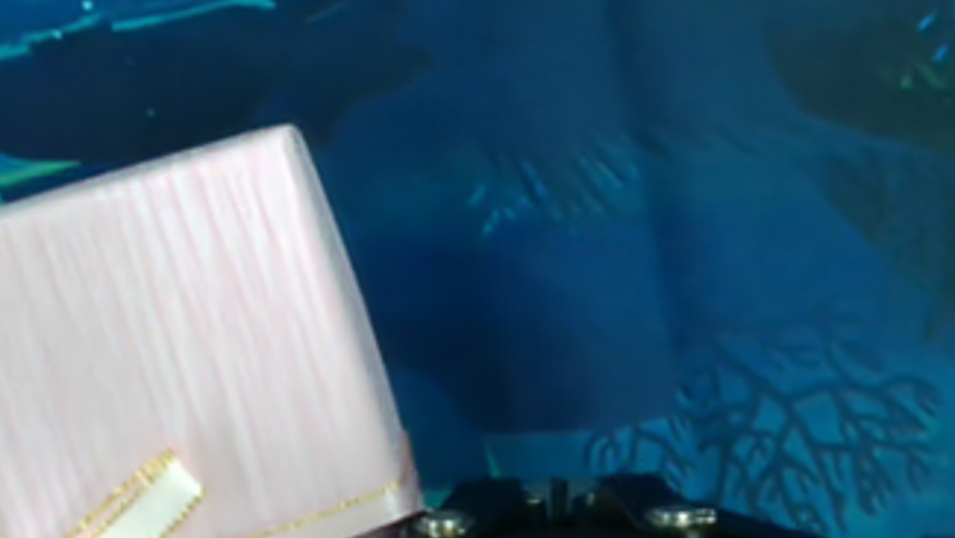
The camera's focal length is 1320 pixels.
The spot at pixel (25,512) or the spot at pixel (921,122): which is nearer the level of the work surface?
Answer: the spot at pixel (921,122)
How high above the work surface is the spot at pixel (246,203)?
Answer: approx. 5.9 centimetres
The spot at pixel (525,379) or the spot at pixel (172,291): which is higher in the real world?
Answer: the spot at pixel (172,291)
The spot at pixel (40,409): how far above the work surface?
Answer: approx. 7.3 centimetres
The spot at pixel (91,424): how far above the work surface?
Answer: approx. 7.0 centimetres
